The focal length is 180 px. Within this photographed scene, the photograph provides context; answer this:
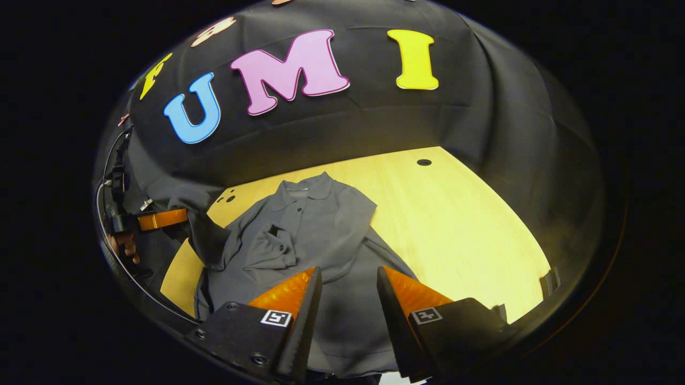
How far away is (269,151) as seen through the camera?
0.645 m

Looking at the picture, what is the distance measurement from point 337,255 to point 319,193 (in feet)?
1.008

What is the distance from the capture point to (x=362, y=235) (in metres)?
0.308

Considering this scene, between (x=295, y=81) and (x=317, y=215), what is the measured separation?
1.607 ft

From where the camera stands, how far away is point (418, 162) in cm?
59.3

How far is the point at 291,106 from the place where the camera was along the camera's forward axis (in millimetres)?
497

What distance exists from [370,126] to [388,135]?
0.288ft

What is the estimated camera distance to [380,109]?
0.532m

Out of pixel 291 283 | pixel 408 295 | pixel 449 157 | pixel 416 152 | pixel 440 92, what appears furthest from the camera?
pixel 416 152

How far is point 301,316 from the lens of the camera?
2.80 inches

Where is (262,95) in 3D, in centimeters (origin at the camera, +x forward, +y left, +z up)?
(44.2, 27.7, 39.0)

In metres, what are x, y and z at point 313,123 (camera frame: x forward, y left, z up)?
(0.565, 0.110, 0.303)

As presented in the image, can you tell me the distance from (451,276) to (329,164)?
657 millimetres

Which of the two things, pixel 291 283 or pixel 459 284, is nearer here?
pixel 291 283

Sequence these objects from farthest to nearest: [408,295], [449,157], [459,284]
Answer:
[449,157] > [459,284] > [408,295]

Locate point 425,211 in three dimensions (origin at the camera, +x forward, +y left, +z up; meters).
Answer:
(0.386, -0.198, -0.040)

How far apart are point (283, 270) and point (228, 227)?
363 mm

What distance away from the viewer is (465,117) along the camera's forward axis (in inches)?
20.56

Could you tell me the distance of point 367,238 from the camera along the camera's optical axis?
0.319 m

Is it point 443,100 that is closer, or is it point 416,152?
point 443,100

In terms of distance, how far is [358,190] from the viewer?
489mm

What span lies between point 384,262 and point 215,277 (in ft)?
1.404
